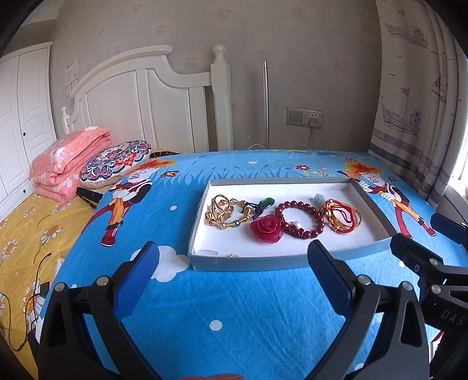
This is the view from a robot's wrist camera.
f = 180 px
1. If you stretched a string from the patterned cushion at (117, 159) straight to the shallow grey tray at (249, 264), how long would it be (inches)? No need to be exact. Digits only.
26
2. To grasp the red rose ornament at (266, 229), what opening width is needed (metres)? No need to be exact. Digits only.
0.04
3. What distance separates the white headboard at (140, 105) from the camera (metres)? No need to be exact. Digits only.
0.85
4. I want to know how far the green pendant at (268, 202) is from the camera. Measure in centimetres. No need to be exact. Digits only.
31
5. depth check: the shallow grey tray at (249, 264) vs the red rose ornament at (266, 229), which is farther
red rose ornament
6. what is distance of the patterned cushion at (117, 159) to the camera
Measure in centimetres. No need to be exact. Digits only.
61
